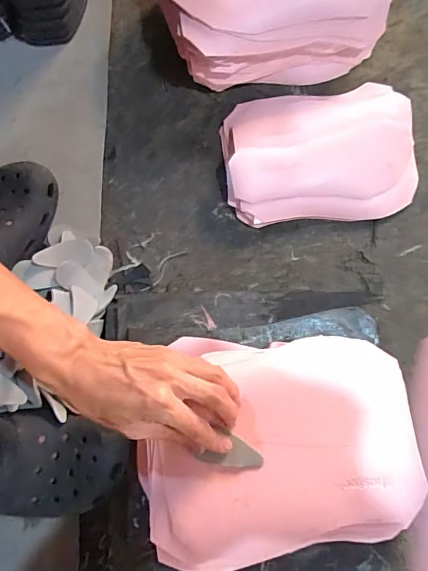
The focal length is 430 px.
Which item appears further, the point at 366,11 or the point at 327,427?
the point at 366,11

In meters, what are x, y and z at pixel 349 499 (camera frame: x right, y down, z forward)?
(0.129, 0.198, 0.420)

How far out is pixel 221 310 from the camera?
0.506 m

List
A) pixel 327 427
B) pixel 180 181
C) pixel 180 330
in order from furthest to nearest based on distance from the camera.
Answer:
pixel 180 181 → pixel 180 330 → pixel 327 427

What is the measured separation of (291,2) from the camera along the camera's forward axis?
1.683ft

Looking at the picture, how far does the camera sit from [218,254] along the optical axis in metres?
0.564

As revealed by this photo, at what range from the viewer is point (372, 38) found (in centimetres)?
55.8

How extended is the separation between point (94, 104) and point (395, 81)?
431mm

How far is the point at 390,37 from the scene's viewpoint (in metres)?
0.604

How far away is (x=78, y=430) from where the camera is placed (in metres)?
0.456

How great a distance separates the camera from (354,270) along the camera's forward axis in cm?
56.1

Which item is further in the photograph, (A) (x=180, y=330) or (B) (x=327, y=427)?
(A) (x=180, y=330)

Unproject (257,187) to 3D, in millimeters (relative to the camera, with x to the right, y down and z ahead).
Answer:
(58, -132, 540)

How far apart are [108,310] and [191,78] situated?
1.109ft

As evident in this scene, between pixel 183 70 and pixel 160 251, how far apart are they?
265 mm

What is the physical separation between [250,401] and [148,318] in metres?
0.148

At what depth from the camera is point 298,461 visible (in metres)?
0.422

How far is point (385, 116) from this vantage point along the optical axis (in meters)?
0.555

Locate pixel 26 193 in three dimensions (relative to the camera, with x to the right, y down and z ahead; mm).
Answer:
(-223, -115, 503)

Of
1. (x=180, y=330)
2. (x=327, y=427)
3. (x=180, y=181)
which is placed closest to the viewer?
(x=327, y=427)

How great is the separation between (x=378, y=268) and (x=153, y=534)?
399 millimetres

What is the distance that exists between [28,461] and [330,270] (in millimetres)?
411
